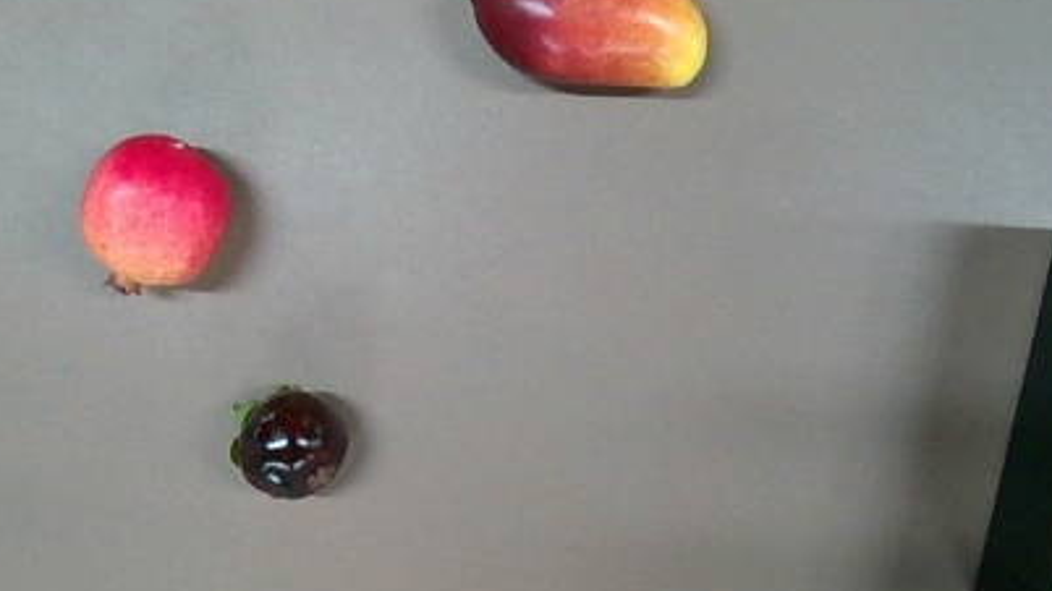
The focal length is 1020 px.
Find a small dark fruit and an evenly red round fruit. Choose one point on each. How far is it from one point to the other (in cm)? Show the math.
Small dark fruit: at (289, 445), depth ≈ 55.2 cm
Evenly red round fruit: at (155, 197), depth ≈ 51.5 cm
Offset in the image plane ≈ 14.1 cm
Depth offset = 55.2 − 51.5 = 3.7 cm
Distance = √(offset in the image plane² + depth offset²) = √(14.1² + 3.7²) = 14.6 cm
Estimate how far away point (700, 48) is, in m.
0.517
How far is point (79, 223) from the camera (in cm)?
58.3
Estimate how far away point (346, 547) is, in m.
0.610
